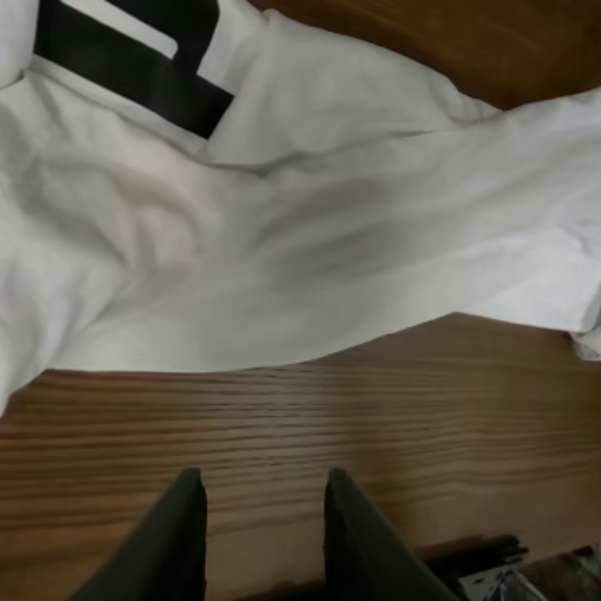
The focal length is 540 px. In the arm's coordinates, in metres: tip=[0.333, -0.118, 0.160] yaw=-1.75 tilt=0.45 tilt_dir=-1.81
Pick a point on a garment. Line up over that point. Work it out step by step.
Garment: at (74, 184)
Going straight down, the gripper lands at: (113, 243)
Error right in the image: about -0.009 m
Error up in the image: about 0.021 m
Image right, in the arm's axes = (cos(yaw), sin(yaw)) = (cos(-1.75), sin(-1.75)) = (-0.178, -0.984)
Image up, in the arm's axes = (-sin(yaw), cos(yaw)) = (0.984, -0.178)
Move = error right * image right + error up * image up = -0.009 * (-0.178, -0.984) + 0.021 * (0.984, -0.178) = (0.022, 0.005) m
Target = tip + move = (0.333, -0.118) + (0.022, 0.005) = (0.355, -0.113) m
Distance to move = sqrt(0.022^2 + 0.005^2) = 0.023 m
Already lined up (within 0.02 m)? 0.023 >= 0.02, so no
